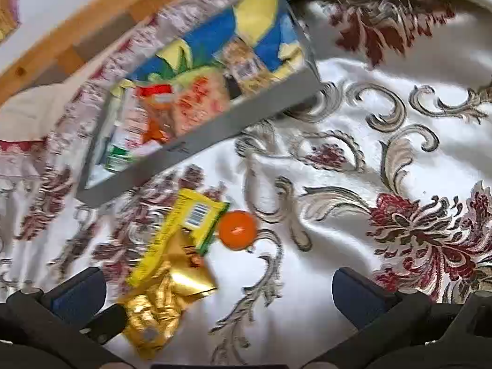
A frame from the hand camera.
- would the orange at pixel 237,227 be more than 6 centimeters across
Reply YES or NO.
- NO
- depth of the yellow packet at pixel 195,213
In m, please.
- about 0.33 meters
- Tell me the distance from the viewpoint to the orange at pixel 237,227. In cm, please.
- about 30 centimeters
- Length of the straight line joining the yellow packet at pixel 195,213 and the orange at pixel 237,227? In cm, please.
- about 5 centimeters
